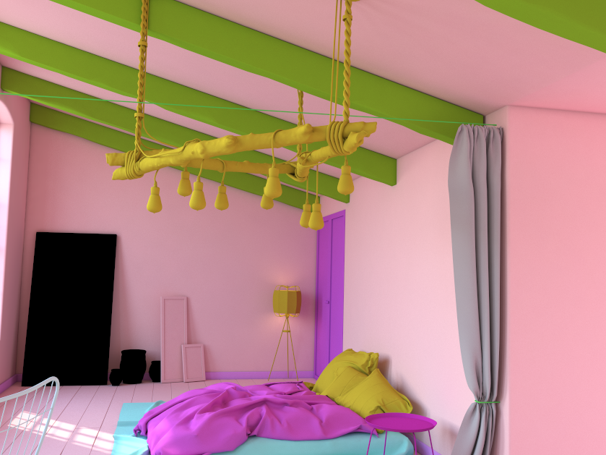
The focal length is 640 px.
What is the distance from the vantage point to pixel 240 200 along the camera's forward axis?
33.9 feet

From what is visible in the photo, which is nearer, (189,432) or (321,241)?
(189,432)

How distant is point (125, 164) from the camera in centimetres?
440

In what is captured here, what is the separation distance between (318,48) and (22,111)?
6.03 meters

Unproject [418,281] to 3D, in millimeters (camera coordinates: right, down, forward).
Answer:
(1131, 523, 6256)

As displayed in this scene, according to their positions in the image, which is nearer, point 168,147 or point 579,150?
point 579,150

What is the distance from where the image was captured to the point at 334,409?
6.06 metres

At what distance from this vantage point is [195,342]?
1002cm

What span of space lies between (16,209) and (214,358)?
11.9 ft

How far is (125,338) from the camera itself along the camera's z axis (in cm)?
981

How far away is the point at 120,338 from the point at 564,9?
838 cm

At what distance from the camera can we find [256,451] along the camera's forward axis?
18.2 ft

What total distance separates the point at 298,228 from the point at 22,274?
425 cm

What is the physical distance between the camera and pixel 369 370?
697 cm

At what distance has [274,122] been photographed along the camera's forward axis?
673 centimetres

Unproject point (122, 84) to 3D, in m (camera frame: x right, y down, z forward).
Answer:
(-1.81, -1.43, 6.43)

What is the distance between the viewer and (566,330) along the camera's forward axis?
4.69m

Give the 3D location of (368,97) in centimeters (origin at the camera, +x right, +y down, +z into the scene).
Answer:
(50, -99, 484)

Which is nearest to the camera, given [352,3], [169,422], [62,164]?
[352,3]

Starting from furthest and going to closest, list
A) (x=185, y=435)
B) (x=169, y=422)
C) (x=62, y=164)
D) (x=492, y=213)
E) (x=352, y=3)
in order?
1. (x=62, y=164)
2. (x=169, y=422)
3. (x=185, y=435)
4. (x=492, y=213)
5. (x=352, y=3)

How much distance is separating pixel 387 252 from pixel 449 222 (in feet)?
5.31

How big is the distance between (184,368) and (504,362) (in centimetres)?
613

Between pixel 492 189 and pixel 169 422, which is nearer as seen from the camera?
pixel 492 189
